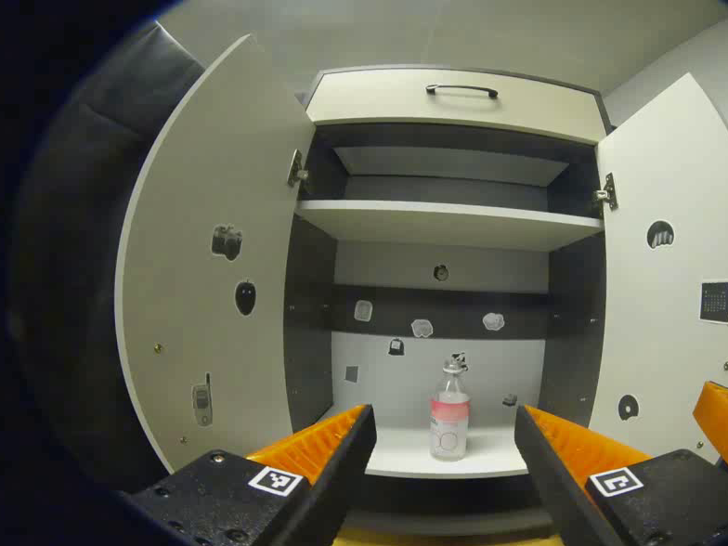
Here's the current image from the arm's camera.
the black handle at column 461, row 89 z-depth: 374 mm
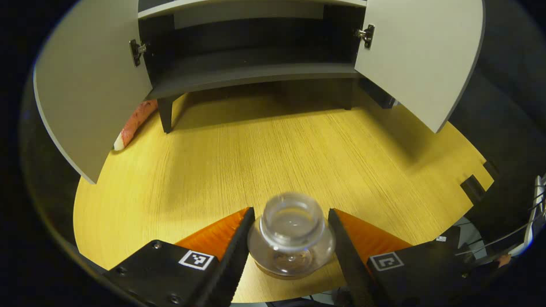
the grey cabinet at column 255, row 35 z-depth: 441 mm
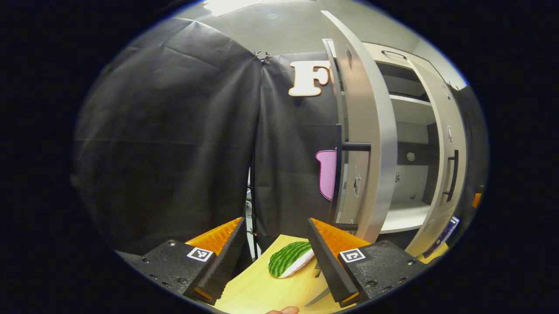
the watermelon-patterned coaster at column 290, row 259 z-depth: 435 mm
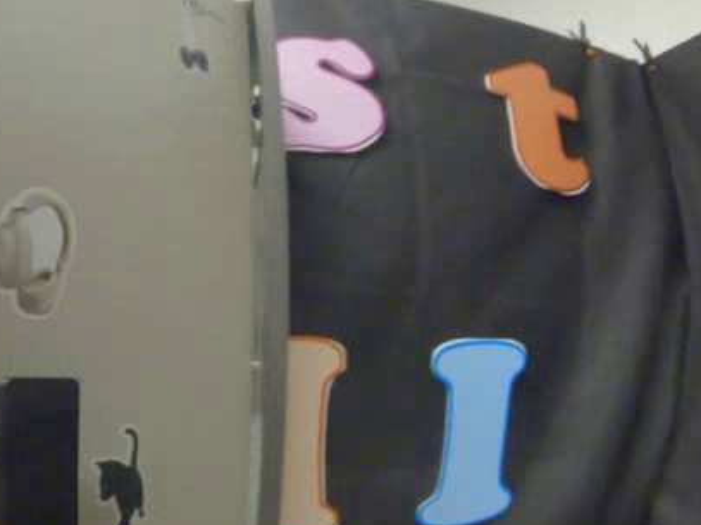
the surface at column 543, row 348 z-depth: 781 mm
